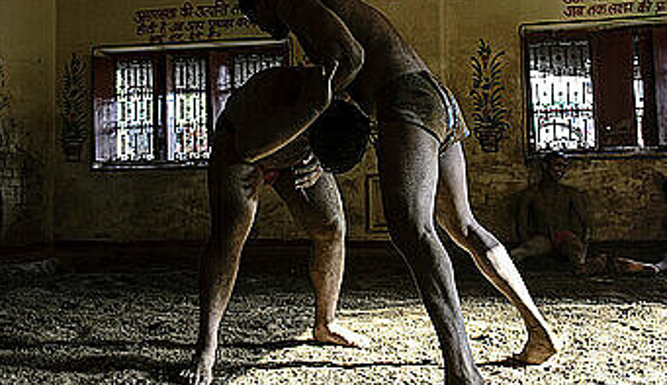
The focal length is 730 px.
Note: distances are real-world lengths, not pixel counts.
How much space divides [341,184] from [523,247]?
2134mm

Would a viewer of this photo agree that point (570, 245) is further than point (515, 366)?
Yes

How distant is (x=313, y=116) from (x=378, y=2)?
5619 millimetres

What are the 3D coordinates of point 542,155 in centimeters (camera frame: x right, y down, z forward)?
(205, -37, 717)

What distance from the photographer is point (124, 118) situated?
27.3 ft

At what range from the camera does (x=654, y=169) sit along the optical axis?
713 cm

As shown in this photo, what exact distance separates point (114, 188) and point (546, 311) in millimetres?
5702

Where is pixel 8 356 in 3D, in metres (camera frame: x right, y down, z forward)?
(-1.26, 0.63, 2.81)

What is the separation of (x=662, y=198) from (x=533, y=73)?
174 cm

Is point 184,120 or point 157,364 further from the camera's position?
point 184,120

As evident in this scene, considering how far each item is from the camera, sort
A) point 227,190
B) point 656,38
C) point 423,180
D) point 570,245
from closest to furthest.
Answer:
point 423,180, point 227,190, point 570,245, point 656,38

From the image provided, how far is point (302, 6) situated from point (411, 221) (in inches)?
30.2

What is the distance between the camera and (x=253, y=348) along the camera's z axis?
2936 millimetres

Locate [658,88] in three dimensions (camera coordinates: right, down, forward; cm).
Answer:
(320, -103, 720)

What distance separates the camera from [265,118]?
2.45 metres

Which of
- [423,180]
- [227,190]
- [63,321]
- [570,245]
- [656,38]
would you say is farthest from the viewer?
[656,38]

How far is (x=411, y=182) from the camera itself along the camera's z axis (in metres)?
2.09

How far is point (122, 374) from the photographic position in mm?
2526

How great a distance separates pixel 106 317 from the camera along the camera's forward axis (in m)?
3.69

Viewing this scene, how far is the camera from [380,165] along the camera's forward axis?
7.17 feet

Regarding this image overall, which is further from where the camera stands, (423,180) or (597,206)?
(597,206)

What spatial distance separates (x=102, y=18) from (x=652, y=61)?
19.7 feet

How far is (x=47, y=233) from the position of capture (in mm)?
8340
